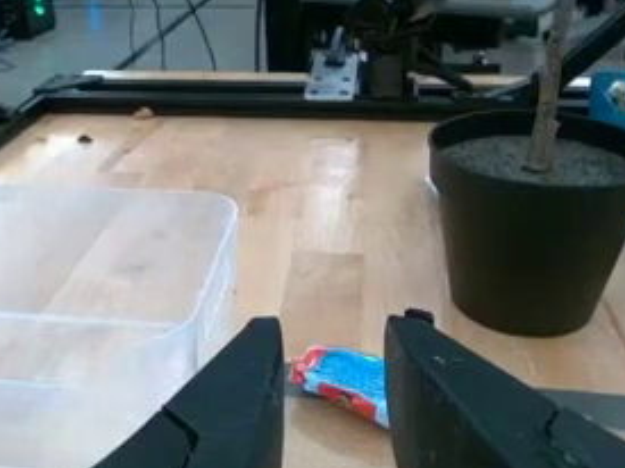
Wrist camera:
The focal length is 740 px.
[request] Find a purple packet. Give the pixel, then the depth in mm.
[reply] I can't spot any purple packet.
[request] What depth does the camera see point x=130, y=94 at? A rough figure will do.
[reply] Close to 799 millimetres.
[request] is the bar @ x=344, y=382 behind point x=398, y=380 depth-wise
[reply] Yep.
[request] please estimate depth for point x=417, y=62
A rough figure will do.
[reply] That's 780 millimetres.
